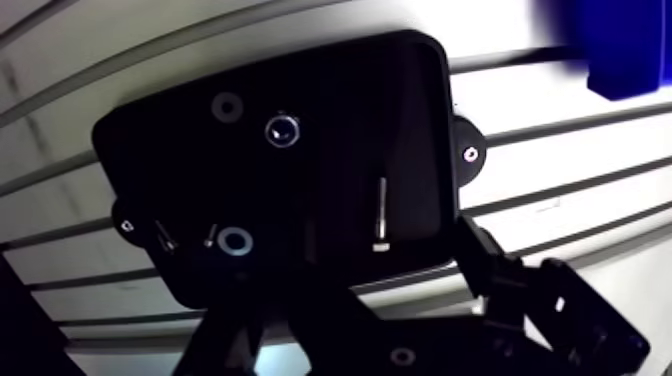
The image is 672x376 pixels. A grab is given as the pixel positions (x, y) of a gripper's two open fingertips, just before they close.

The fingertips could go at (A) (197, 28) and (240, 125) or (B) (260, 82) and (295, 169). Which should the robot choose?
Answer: B

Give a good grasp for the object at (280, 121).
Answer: [[247, 117], [321, 135]]

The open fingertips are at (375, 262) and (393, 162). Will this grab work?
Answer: Yes

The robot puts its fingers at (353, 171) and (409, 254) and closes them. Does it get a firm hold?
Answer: No

